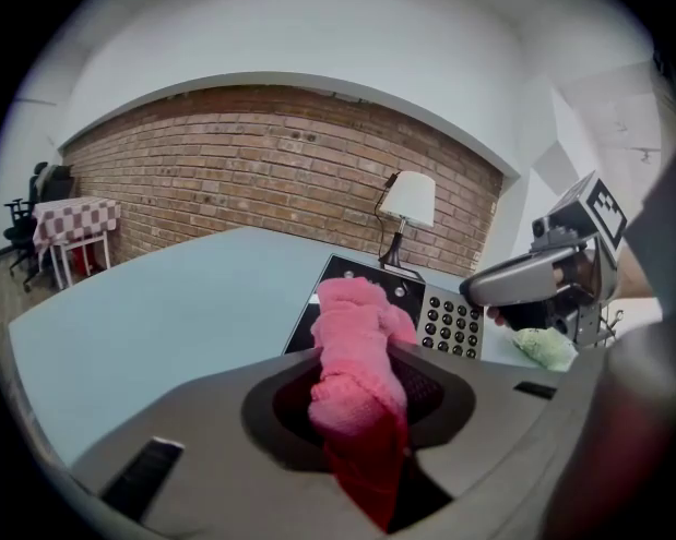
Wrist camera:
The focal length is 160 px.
In this image, the depth of the spot at pixel (393, 241) is roughly sixty-one centimetres.
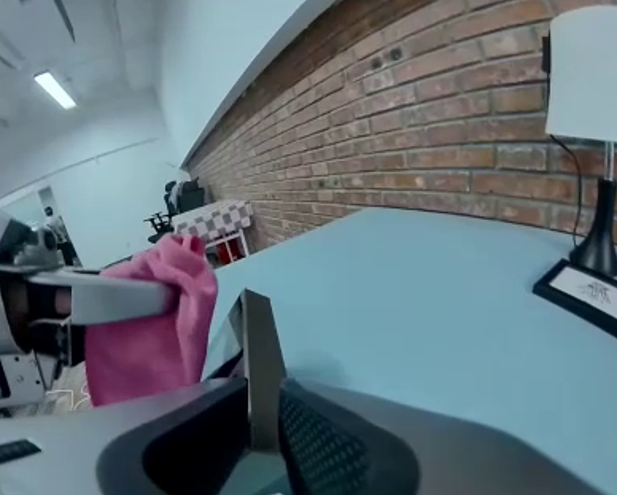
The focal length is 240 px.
In this image, the depth of the spot at pixel (204, 317) is roughly fifteen centimetres.
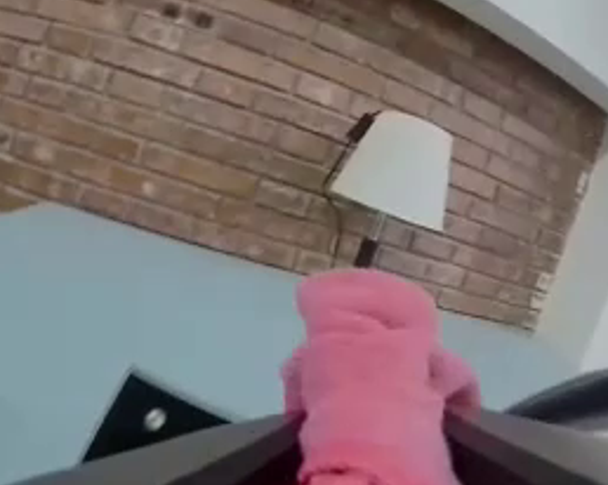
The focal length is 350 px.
In this image, the depth of the spot at pixel (93, 62) is roughly sixty-three centimetres.
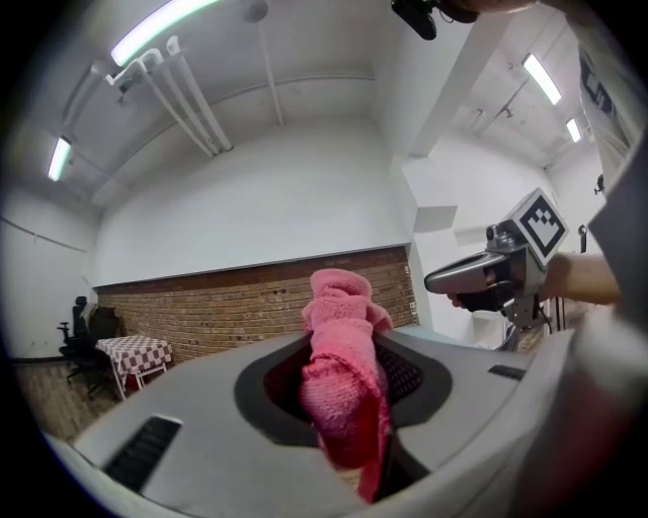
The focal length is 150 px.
In this image, the depth of the spot at pixel (223, 183) is roughly one hundred twenty centimetres.
